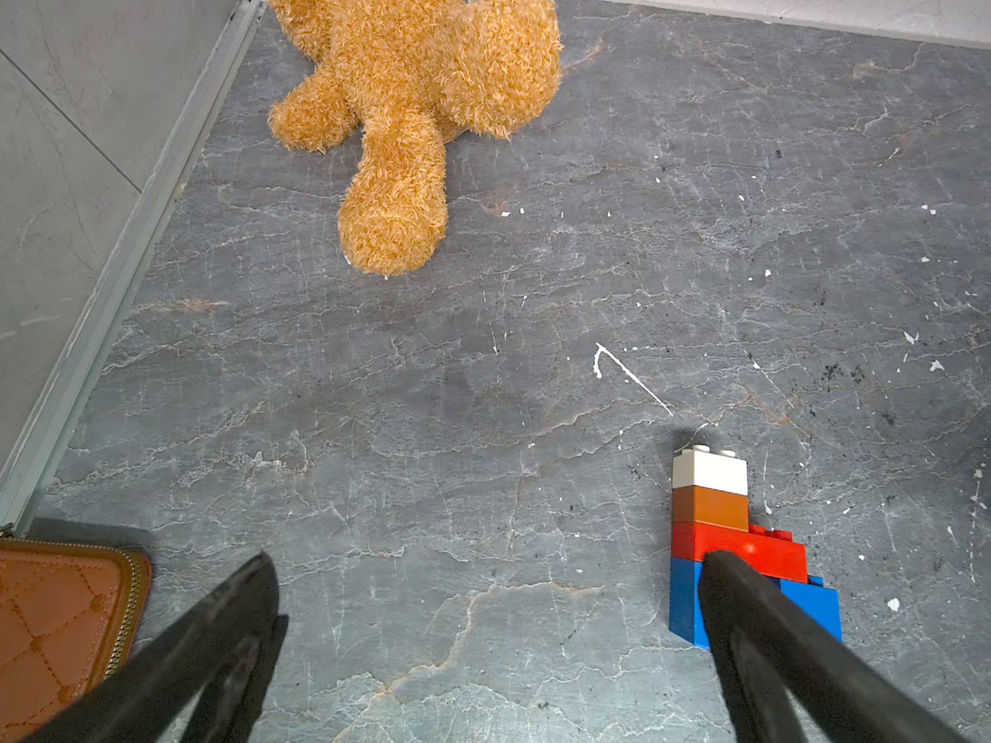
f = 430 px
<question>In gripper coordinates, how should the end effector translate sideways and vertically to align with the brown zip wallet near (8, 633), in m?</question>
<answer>Move 0.245 m left and 0.133 m down.</answer>
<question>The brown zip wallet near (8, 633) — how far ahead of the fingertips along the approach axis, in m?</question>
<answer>0.069 m from the fingertips.</answer>
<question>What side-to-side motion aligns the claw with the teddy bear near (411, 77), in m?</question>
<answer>Just about 0.058 m left.</answer>
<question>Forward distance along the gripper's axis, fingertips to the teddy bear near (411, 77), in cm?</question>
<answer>29.2 cm along the approach axis.</answer>
